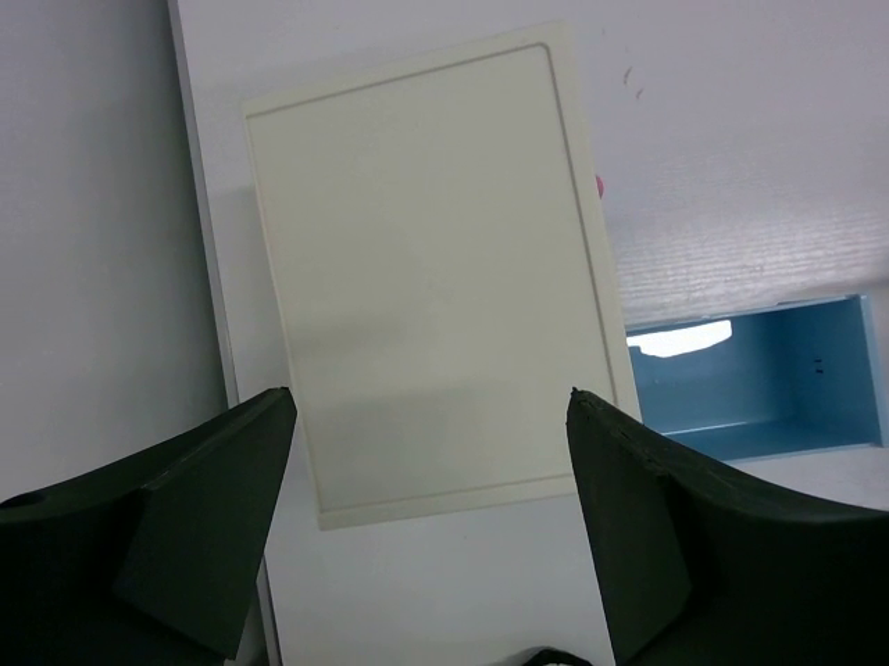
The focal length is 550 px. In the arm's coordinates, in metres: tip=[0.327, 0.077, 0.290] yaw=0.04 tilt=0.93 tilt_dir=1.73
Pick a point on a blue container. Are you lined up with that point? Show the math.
Blue container: pixel (773, 382)
Going straight down, the gripper lands at: (472, 382)
Offset right in the picture ≈ 0.173 m
Offset up in the picture ≈ -0.004 m
Picture right, in the arm's axes = (cos(yaw), sin(yaw)) = (cos(0.04), sin(0.04)) = (0.999, 0.040)
Picture up, in the arm's axes = (-sin(yaw), cos(yaw)) = (-0.040, 0.999)
Move = offset right × picture right + offset up × picture up = 0.173 × (0.999, 0.040) + (-0.004) × (-0.040, 0.999) = (0.173, 0.003) m
Target = tip + move = (0.327, 0.077) + (0.173, 0.003) = (0.500, 0.080) m
Distance to move = √(0.173² + 0.003²) = 0.173 m
Lined up (within 0.02 m)? 0.173 ≥ 0.02, so no
